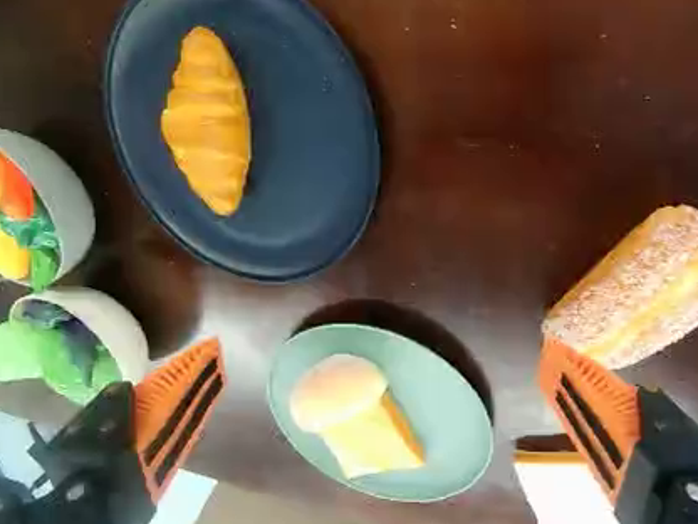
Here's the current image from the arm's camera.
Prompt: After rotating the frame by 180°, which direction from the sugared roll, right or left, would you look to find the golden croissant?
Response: right

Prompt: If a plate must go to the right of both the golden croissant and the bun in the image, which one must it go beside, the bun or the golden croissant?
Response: the bun

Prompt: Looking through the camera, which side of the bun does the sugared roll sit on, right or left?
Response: right

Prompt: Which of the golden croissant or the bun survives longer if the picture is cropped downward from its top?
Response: the bun

